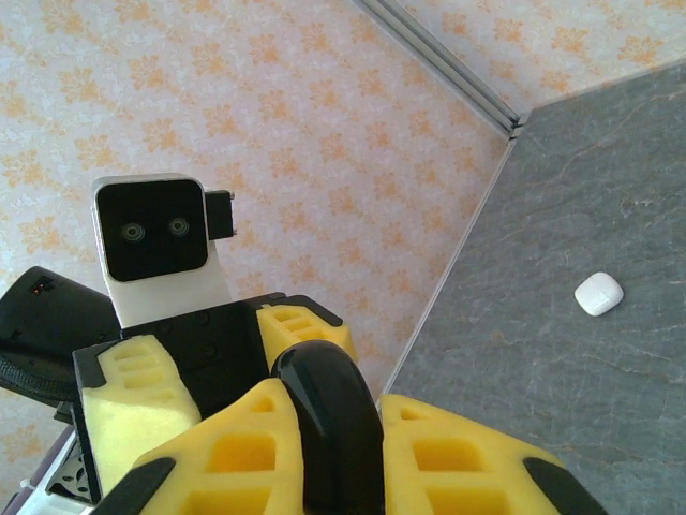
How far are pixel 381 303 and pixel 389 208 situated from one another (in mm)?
183

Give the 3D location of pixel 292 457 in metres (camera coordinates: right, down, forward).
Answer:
(-0.009, 0.031, 0.064)

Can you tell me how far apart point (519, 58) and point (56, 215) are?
2.562ft

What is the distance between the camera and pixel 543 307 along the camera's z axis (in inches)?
21.54

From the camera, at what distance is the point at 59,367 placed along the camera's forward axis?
24.2cm

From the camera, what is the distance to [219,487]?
0.189ft

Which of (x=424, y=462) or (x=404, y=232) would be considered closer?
(x=424, y=462)

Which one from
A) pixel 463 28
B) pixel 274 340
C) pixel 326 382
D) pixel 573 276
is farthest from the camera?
pixel 463 28

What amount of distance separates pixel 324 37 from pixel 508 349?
593 millimetres

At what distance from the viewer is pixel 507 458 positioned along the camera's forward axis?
63 mm

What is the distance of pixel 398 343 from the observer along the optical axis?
0.834 meters

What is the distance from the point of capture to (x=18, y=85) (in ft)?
1.895

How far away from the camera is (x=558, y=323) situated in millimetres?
515

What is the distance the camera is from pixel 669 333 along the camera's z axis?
406 mm

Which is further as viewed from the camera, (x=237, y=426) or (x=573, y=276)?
(x=573, y=276)

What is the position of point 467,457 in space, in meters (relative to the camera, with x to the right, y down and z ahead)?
(0.021, 0.035, 0.071)

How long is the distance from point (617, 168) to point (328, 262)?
0.468 metres
